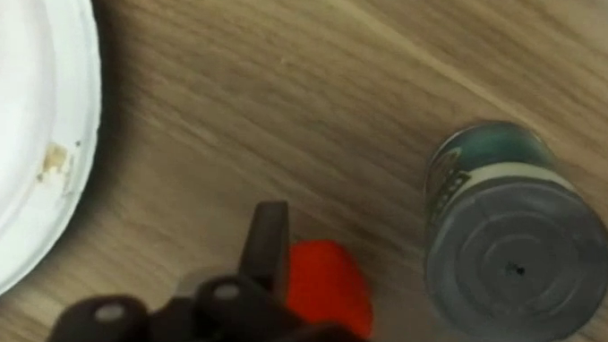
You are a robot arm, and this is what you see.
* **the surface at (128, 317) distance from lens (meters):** 0.11
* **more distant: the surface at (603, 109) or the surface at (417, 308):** surface at (417, 308)
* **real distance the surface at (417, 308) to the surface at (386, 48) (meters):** 0.09
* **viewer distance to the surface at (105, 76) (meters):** 0.23
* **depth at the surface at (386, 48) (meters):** 0.21
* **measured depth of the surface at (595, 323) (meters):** 0.23
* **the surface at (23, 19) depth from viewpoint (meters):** 0.23
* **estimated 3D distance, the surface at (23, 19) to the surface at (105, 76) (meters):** 0.03
